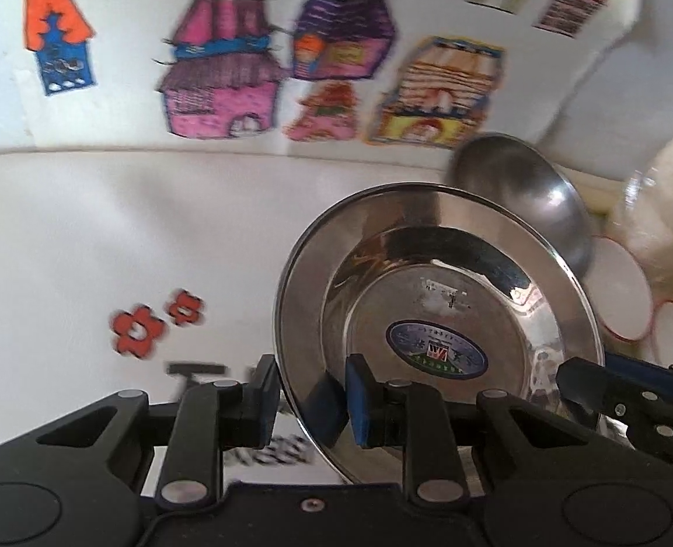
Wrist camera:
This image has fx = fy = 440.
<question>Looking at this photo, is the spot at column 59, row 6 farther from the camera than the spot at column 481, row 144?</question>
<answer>nope</answer>
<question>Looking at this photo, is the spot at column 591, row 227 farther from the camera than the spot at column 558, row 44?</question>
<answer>yep</answer>
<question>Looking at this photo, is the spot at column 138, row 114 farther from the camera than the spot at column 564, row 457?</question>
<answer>yep</answer>
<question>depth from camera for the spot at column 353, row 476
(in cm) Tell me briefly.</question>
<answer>Roughly 13.6 cm from the viewpoint.</answer>
